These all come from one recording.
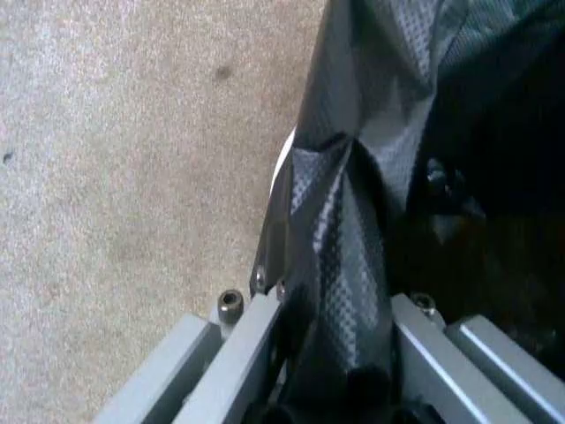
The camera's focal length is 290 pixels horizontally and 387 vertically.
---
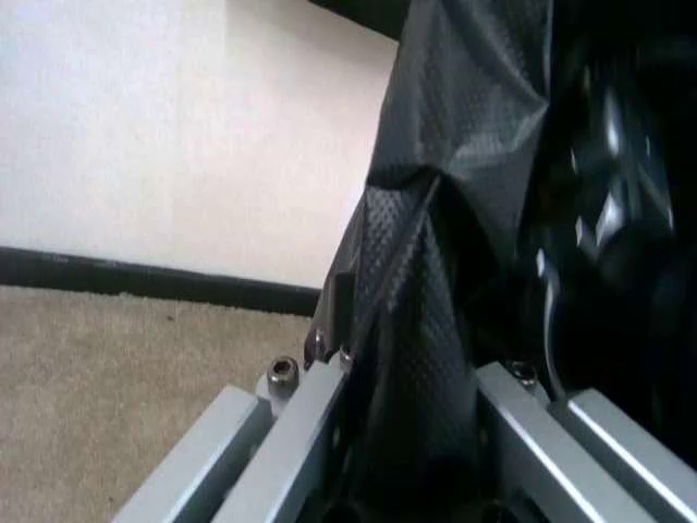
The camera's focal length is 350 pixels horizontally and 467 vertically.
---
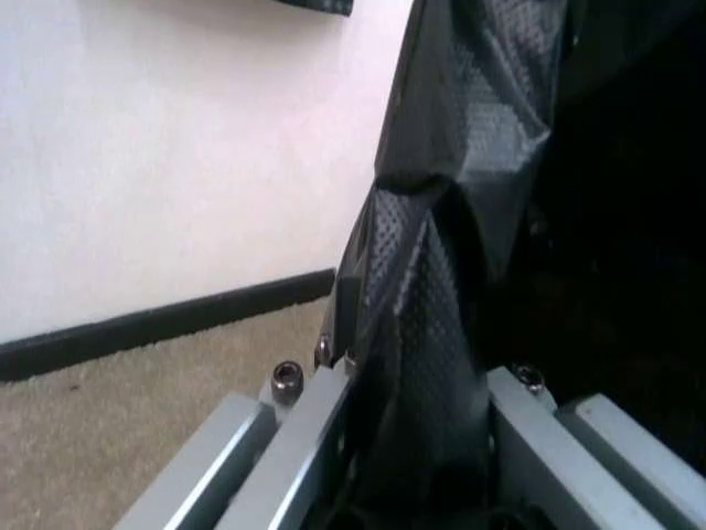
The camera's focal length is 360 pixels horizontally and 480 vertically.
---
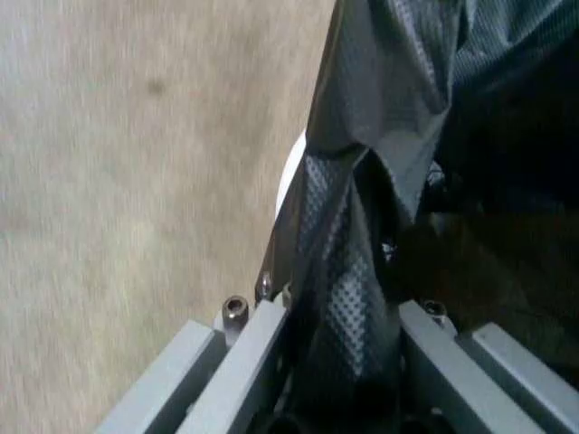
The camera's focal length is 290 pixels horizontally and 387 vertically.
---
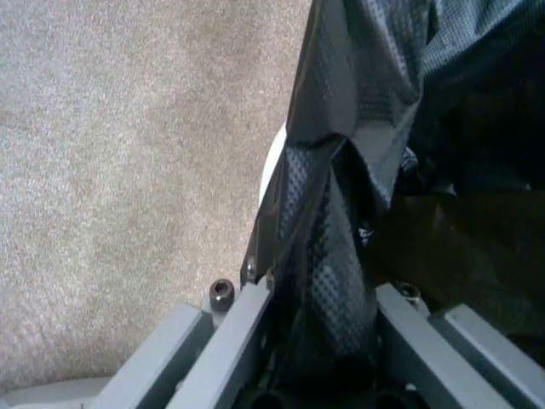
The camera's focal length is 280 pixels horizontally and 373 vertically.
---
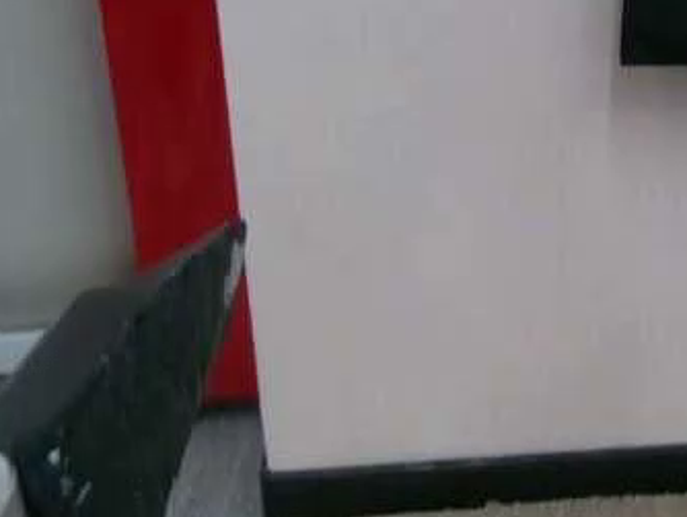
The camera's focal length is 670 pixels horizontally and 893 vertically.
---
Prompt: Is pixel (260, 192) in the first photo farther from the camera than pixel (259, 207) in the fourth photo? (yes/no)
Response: no

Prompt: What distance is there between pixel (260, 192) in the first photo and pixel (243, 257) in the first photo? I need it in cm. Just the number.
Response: 6.3

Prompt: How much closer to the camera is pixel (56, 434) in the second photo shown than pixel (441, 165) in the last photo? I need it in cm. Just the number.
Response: 24.5

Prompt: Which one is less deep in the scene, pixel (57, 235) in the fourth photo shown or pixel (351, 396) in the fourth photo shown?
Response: pixel (351, 396) in the fourth photo shown

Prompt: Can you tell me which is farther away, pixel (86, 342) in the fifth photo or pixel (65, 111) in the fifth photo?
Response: pixel (86, 342) in the fifth photo

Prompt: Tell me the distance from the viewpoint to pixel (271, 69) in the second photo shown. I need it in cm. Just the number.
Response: 43.4

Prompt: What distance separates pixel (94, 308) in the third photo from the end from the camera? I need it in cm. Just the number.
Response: 36.0

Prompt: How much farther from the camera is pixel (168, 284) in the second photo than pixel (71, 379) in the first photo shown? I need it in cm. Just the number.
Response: 26.5

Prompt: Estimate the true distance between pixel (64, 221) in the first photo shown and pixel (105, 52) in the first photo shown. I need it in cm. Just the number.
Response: 13.9

